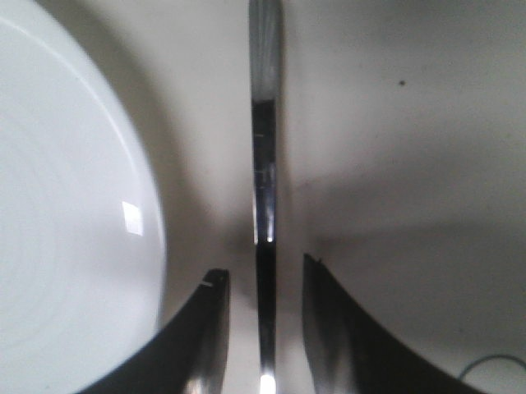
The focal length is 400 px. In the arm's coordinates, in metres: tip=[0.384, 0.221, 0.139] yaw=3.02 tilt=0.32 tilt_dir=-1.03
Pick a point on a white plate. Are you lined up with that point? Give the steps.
White plate: at (83, 238)
Spot straight below the gripper: (280, 278)
Offset right in the image ≈ -0.067 m
Offset up in the image ≈ 0.014 m
Image right, in the arm's axes = (cos(yaw), sin(yaw)) = (cos(3.02), sin(3.02)) = (-0.993, 0.121)
Image up, in the arm's axes = (-sin(yaw), cos(yaw)) = (-0.121, -0.993)
Move = offset right × image right + offset up × image up = -0.067 × (-0.993, 0.121) + 0.014 × (-0.121, -0.993) = (0.065, -0.022) m
Target = tip + move = (0.384, 0.221) + (0.065, -0.022) = (0.449, 0.199) m
Distance to move = √(0.065² + (-0.022)²) = 0.069 m
Lined up (within 0.02 m)? 0.069 ≥ 0.02, so no
